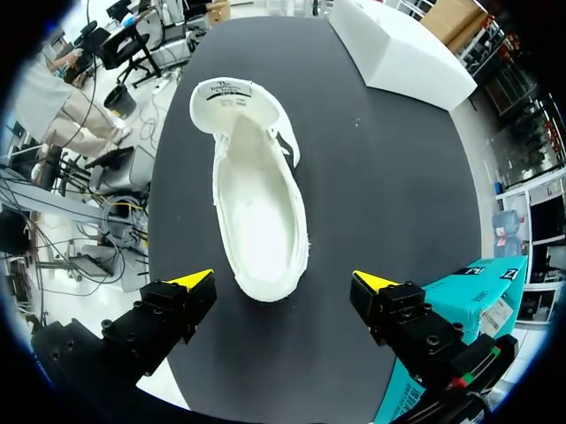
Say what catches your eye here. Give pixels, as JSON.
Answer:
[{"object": "white box", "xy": [402, 53]}, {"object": "shoe", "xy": [257, 213]}]

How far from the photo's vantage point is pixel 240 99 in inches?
4.62

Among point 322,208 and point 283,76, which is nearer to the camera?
point 322,208

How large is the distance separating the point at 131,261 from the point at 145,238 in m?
0.173

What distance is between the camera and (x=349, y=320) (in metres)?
0.227

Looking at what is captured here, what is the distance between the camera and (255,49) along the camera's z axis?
321 millimetres

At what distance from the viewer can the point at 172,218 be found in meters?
0.244

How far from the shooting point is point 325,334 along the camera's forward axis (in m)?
0.222

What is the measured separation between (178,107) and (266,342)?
0.433 meters

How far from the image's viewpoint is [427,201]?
0.873 ft

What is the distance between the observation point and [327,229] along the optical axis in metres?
0.250

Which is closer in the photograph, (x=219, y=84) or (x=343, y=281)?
(x=219, y=84)

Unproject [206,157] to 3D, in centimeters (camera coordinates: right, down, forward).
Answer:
(-12.0, -7.8, 26.3)

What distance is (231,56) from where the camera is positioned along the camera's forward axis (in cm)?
31.4

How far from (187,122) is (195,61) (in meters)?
0.214

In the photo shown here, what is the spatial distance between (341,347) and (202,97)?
34.3 cm

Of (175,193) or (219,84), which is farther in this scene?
(175,193)

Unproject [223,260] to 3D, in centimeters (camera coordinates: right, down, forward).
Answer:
(-8.2, 7.0, 23.7)
